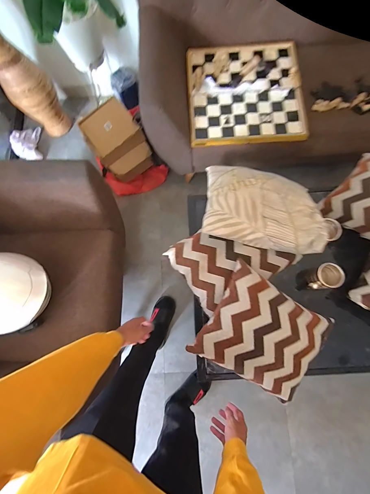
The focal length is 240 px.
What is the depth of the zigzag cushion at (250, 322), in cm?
66.7
